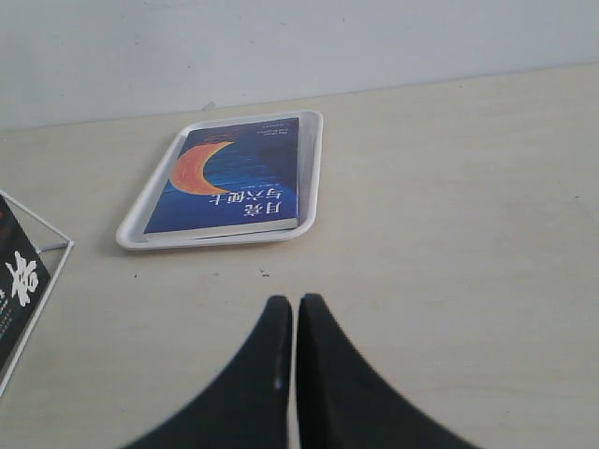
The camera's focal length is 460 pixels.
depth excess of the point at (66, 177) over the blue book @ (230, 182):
9 cm
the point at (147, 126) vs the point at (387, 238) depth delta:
28 cm
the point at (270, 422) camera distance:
7 cm
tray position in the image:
(314, 179)
